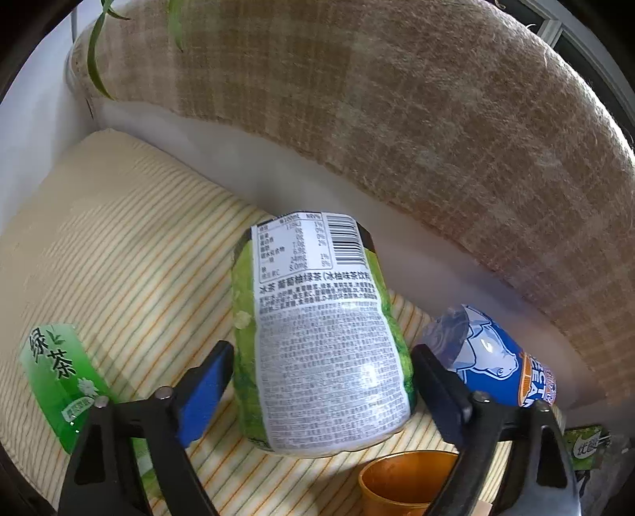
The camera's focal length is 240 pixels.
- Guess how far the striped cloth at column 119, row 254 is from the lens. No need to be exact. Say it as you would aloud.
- Six inches.
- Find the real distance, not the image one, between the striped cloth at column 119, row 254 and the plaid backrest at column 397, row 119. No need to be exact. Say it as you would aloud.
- Eight inches.
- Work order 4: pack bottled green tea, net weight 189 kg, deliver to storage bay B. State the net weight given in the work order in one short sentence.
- The net weight is 189 kg.
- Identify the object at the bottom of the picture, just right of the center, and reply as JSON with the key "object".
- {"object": "orange cup"}
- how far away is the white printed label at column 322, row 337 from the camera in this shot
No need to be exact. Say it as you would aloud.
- Three inches.
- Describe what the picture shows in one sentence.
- A two-fingered gripper reaches over a striped cushioned surface holding a large green container with a white printed label, a green bottle, a clear bottle with a blue label and an orange cup, with a plaid fabric piece behind them.
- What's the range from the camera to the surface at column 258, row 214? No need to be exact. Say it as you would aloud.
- Seven inches.
